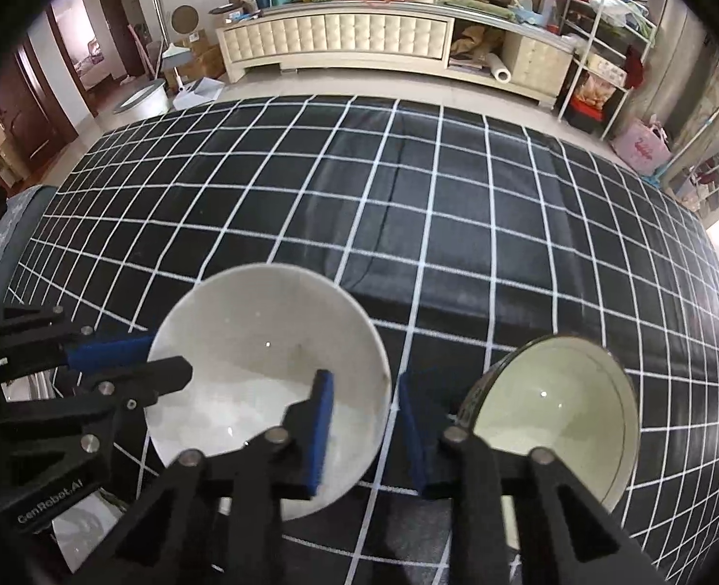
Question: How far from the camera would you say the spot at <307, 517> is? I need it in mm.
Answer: 128 mm.

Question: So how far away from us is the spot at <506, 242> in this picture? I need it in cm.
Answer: 20.0 cm.

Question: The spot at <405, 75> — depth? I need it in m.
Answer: 1.158 m.

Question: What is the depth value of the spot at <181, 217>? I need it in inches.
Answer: 8.8 in.

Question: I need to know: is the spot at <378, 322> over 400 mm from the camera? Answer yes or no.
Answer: No.

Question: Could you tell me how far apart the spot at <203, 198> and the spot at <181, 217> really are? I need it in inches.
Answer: 1.1 in.

